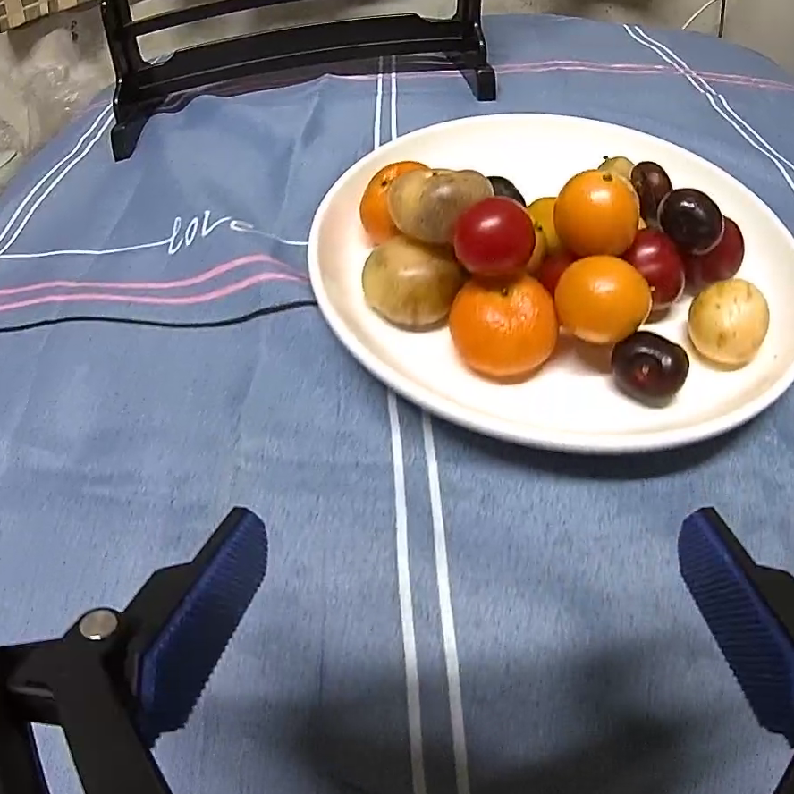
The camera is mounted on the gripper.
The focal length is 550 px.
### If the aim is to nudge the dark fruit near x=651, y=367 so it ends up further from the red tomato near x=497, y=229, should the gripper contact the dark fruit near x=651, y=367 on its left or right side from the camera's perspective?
Left

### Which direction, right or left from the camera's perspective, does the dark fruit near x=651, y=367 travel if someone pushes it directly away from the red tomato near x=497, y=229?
Right

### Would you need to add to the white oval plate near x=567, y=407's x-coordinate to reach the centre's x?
No

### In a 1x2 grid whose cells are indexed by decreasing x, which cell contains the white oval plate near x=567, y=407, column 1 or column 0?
Column 0

